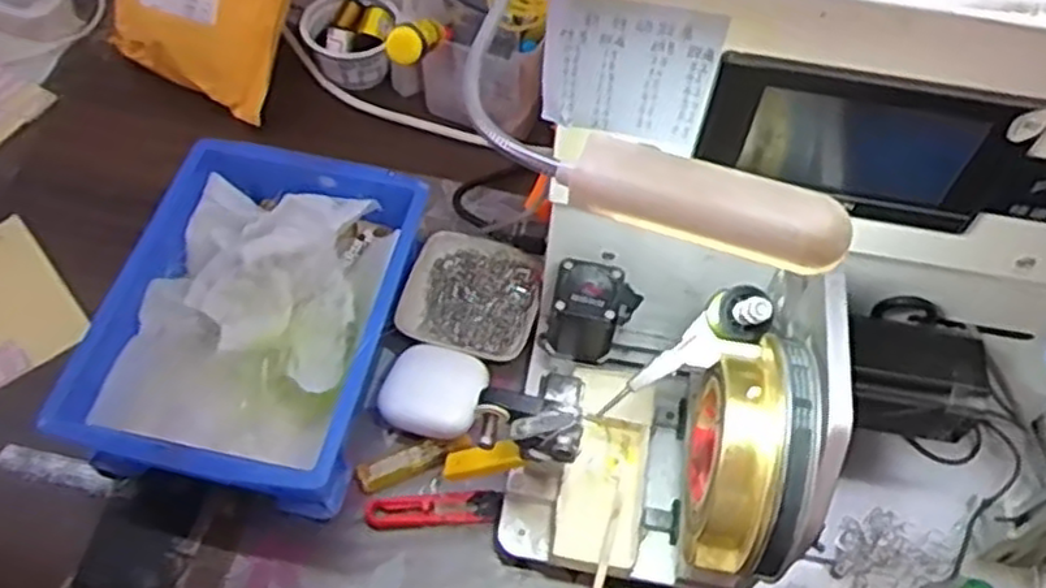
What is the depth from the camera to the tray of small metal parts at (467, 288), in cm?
63.8
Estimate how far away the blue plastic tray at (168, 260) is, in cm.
59.6
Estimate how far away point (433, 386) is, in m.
0.59
